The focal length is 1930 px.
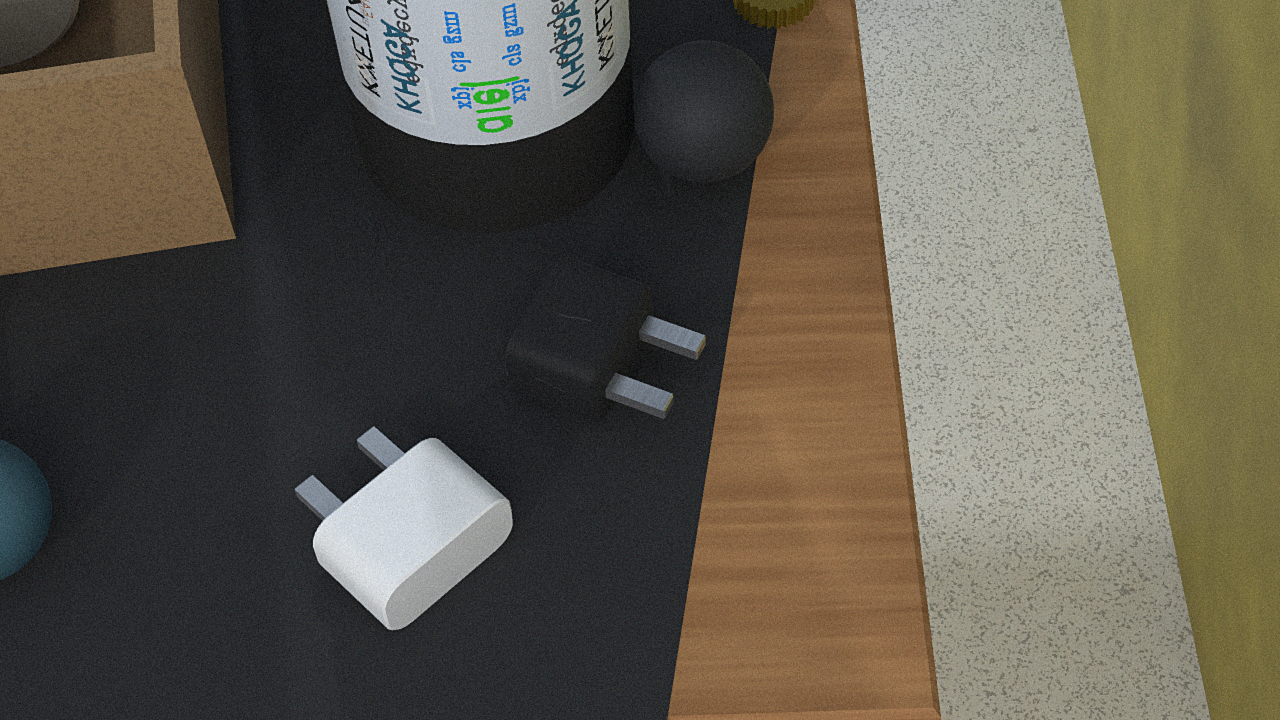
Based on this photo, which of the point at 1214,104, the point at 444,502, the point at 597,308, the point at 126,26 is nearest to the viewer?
the point at 444,502

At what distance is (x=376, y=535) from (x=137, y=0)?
0.802 feet

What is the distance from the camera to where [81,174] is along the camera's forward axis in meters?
0.557

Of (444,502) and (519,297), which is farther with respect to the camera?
(519,297)

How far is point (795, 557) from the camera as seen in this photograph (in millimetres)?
520

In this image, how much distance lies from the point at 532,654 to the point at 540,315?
0.096 m

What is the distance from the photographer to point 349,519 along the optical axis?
505 millimetres

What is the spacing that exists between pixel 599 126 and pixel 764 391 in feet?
0.311

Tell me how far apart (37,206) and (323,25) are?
4.94 inches

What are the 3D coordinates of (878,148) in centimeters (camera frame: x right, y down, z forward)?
(18.8, -16.6, 151.7)

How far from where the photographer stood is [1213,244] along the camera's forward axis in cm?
118.4

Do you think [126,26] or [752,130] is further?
[126,26]

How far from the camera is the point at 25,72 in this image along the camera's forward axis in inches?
20.88

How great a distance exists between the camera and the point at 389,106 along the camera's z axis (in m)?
0.555

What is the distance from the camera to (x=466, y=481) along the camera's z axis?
51.1 cm

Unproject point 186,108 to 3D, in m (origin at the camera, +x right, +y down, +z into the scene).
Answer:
(-0.128, -0.071, 0.543)

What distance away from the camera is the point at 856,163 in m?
0.601
